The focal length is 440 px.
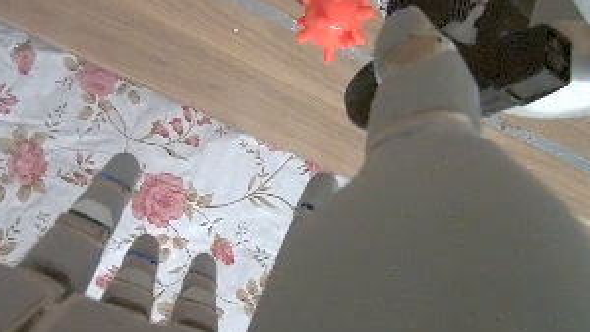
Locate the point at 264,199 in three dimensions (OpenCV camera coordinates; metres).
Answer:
(-0.053, 0.052, 0.702)

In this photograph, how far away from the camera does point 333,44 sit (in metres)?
0.400

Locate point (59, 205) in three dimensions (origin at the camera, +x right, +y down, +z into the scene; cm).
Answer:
(-34.2, 5.2, 59.3)

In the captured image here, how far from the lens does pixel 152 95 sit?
67.6 centimetres

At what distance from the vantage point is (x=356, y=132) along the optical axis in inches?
24.31

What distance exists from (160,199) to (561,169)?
20.62 inches

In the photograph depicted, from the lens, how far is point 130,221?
61.9 centimetres

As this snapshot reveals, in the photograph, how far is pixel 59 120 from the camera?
62.3cm

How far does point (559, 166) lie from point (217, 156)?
449mm

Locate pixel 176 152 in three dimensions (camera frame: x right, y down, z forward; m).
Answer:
(-0.187, -0.019, 0.667)

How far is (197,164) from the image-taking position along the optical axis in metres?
0.675

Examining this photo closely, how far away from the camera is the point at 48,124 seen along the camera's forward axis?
2.019 ft

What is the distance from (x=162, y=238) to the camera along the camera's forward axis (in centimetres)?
62.9

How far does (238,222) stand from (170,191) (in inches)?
4.58

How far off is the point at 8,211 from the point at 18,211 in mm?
13

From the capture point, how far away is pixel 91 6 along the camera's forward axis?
52.8cm

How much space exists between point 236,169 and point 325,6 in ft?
1.157

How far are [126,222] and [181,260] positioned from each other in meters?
0.097
